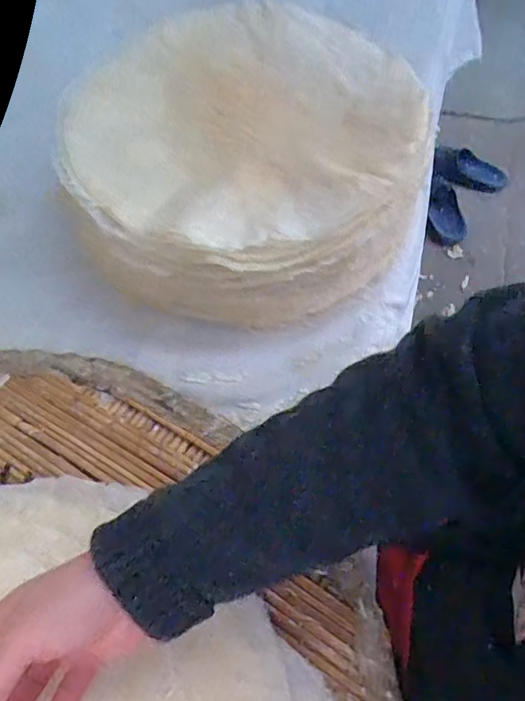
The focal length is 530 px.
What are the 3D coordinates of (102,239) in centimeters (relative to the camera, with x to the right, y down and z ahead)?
(-14.8, -10.2, 48.5)

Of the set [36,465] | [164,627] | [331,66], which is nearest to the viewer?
[164,627]

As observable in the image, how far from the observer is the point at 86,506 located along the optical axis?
42.7 centimetres

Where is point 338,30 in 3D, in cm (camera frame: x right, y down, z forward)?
(8.7, -36.6, 60.3)

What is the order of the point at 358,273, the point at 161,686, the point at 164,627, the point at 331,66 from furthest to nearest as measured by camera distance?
1. the point at 331,66
2. the point at 358,273
3. the point at 161,686
4. the point at 164,627

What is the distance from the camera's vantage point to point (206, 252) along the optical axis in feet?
1.486

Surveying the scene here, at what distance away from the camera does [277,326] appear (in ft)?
1.752

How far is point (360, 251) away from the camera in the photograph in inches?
19.36

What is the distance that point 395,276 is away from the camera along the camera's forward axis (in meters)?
0.575

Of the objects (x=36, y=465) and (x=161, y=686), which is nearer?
(x=161, y=686)

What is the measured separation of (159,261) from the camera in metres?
0.475

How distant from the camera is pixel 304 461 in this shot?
0.972 ft

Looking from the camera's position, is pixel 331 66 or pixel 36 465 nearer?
pixel 36 465

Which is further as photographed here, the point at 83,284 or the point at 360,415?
the point at 83,284

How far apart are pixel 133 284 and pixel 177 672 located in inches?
13.31

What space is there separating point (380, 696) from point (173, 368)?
31.8cm

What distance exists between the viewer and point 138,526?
279 mm

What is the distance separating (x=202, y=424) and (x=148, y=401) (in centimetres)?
5.6

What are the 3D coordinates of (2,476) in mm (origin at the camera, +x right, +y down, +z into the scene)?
(-224, 109, 451)

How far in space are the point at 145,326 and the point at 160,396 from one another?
8.8 cm

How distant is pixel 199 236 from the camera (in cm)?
45.6

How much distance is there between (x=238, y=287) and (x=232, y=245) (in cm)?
4.2

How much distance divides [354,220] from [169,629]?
13.63 inches
